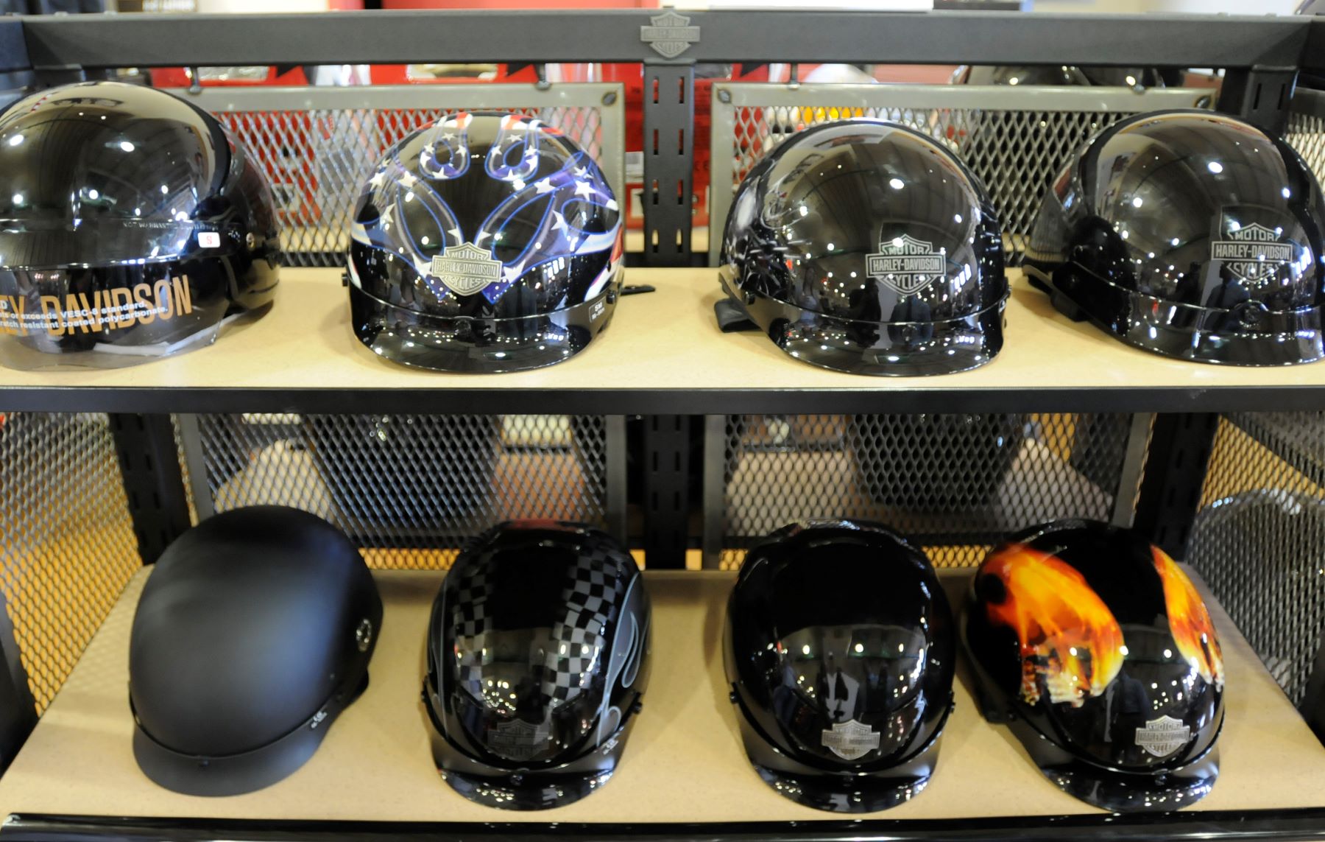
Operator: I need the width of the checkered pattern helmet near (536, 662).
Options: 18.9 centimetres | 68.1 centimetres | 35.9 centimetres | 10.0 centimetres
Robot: 18.9 centimetres
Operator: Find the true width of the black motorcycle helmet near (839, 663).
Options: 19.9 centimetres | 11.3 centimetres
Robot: 19.9 centimetres
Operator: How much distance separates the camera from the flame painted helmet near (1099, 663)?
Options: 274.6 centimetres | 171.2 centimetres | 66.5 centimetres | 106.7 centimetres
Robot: 106.7 centimetres
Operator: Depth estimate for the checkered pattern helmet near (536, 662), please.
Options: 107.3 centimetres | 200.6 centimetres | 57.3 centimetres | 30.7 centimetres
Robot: 107.3 centimetres
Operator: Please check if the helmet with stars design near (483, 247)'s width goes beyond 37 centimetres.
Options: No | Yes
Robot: No
